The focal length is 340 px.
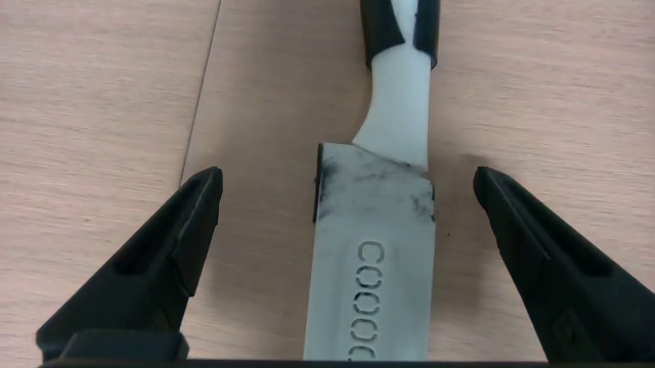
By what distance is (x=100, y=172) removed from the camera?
0.477 feet

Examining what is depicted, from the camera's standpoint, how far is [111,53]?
6.19 inches

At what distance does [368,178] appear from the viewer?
0.407ft

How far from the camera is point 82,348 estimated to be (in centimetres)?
5.7

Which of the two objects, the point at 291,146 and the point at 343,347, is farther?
the point at 291,146

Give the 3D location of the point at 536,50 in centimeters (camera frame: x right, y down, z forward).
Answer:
(9.8, -6.2, 15.3)

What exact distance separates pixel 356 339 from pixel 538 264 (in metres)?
0.061

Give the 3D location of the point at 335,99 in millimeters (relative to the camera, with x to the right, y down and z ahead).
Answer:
(4, -38, 150)

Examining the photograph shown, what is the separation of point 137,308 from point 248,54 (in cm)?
12.2

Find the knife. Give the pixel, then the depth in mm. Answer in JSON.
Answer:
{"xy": [374, 255], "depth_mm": 117}

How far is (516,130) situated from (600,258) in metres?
0.080

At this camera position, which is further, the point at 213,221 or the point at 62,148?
the point at 62,148

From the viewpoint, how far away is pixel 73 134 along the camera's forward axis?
0.490 ft

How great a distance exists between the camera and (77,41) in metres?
0.159

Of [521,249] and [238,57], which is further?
[238,57]

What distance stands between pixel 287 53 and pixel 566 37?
0.428 feet

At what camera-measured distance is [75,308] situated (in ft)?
0.221

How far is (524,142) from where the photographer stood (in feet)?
0.476
